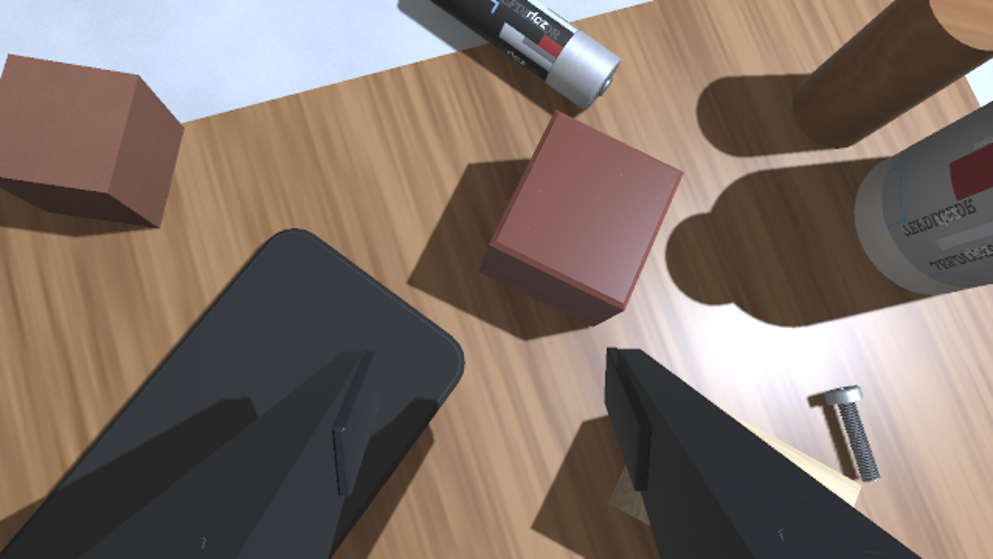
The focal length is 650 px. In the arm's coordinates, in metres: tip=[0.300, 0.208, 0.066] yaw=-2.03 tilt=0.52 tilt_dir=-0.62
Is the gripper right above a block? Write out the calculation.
Block: at (581, 221)
Where the gripper would land: (471, 387)
Gap right in the picture ≈ 0.029 m
Gap up in the picture ≈ 0.045 m
Picture right, in the arm's axes = (cos(yaw), sin(yaw)) = (cos(-2.03), sin(-2.03)) = (-0.443, -0.896)
Picture up, in the arm's axes = (-sin(yaw), cos(yaw)) = (0.896, -0.443)
Move = gap right · picture right + gap up · picture up = 0.029 · (-0.443, -0.896) + 0.045 · (0.896, -0.443) = (0.027, -0.046) m
New position = tip + move = (0.300, 0.208) + (0.027, -0.046) = (0.327, 0.162) m
Distance to move = √(0.027² + (-0.046)²) = 0.053 m
Lined up (within 0.02 m)? 0.053 ≥ 0.02, so no
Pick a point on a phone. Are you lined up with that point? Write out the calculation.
Phone: at (247, 374)
Where the gripper would land: (471, 387)
Gap right in the picture ≈ -0.069 m
Gap up in the picture ≈ 0.004 m
Picture right, in the arm's axes = (cos(yaw), sin(yaw)) = (cos(-2.03), sin(-2.03)) = (-0.443, -0.896)
Picture up, in the arm's axes = (-sin(yaw), cos(yaw)) = (0.896, -0.443)
Move = gap right · picture right + gap up · picture up = -0.069 · (-0.443, -0.896) + 0.004 · (0.896, -0.443) = (0.034, 0.060) m
New position = tip + move = (0.300, 0.208) + (0.034, 0.060) = (0.334, 0.268) m
Distance to move = √(0.034² + 0.060²) = 0.069 m
Lined up (within 0.02 m)? 0.069 ≥ 0.02, so no
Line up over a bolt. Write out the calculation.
Bolt: at (854, 429)
Where the gripper would land: (471, 387)
Gap right in the picture ≈ 0.126 m
Gap up in the picture ≈ -0.014 m
Picture right, in the arm's axes = (cos(yaw), sin(yaw)) = (cos(-2.03), sin(-2.03)) = (-0.443, -0.896)
Picture up, in the arm's axes = (-sin(yaw), cos(yaw)) = (0.896, -0.443)
Move = gap right · picture right + gap up · picture up = 0.126 · (-0.443, -0.896) + (-0.014) · (0.896, -0.443) = (-0.068, -0.107) m
New position = tip + move = (0.300, 0.208) + (-0.068, -0.107) = (0.232, 0.101) m
Distance to move = √((-0.068)² + (-0.107)²) = 0.127 m
Lined up already (within 0.02 m)? 0.127 ≥ 0.02, so no
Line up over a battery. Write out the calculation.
Battery: at (540, 44)
Where the gripper would land: (471, 387)
Gap right in the picture ≈ 0.022 m
Gap up in the picture ≈ 0.113 m
Picture right, in the arm's axes = (cos(yaw), sin(yaw)) = (cos(-2.03), sin(-2.03)) = (-0.443, -0.896)
Picture up, in the arm's axes = (-sin(yaw), cos(yaw)) = (0.896, -0.443)
Move = gap right · picture right + gap up · picture up = 0.022 · (-0.443, -0.896) + 0.113 · (0.896, -0.443) = (0.092, -0.070) m
New position = tip + move = (0.300, 0.208) + (0.092, -0.070) = (0.392, 0.138) m
Distance to move = √(0.092² + (-0.070)²) = 0.116 m
Lined up already (within 0.02 m)? 0.116 ≥ 0.02, so no
